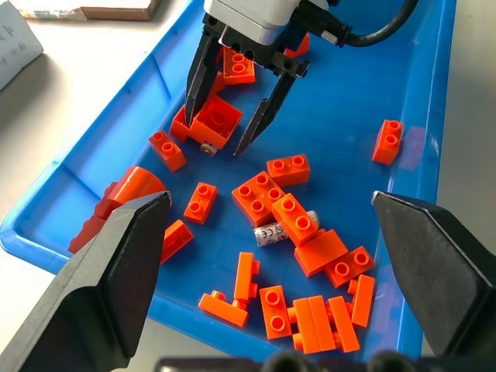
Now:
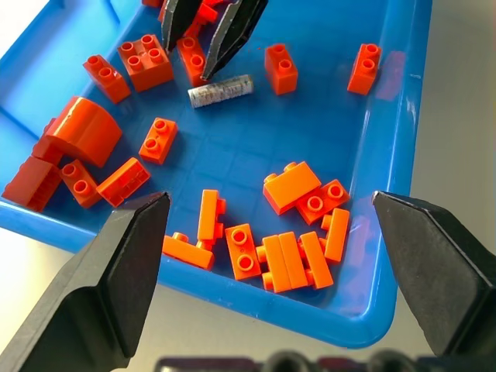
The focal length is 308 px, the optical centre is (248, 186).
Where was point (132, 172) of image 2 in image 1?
[177, 233]
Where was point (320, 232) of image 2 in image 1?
[347, 296]
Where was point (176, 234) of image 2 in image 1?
[214, 292]
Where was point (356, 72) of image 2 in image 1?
[380, 146]
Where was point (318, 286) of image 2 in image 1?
[345, 350]
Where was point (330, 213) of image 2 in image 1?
[356, 279]
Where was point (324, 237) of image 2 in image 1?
[350, 302]
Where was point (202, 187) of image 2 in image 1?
[239, 250]
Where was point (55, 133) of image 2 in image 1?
[115, 198]
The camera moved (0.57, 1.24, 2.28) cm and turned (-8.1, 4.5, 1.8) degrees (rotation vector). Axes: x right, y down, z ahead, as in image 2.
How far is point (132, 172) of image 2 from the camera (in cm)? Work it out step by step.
Match in image 1: (177, 233)
Lens distortion: small
With the camera's turn undone = (177, 233) rotated by (8.1, -4.5, -1.8) degrees = (153, 192)
Disparity in x = 153 − 132 = 21 px
Pixels from centre = 153 − 248 = -95 px
Depth = (focal length × move right − pixels from centre × move ahead) ÷ disparity = (308 × 0.57 − (-95) × 2.28) ÷ 21 = (175.56 − (-216.6)) ÷ 21 = 392.16 ÷ 21 = 18.7 cm
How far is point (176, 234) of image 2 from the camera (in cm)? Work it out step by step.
Match in image 1: (214, 292)
Lens distortion: small
With the camera's turn undone = (214, 292) rotated by (8.1, -4.5, -1.8) degrees = (194, 247)
Disparity in x = 194 − 176 = 18 px
Pixels from centre = 194 − 248 = -54 px
Depth = (focal length × move right − pixels from centre × move ahead) ÷ disparity = (308 × 0.57 − (-54) × 2.28) ÷ 18 = (175.56 − (-123.12)) ÷ 18 = 298.68 ÷ 18 = 16.6 cm
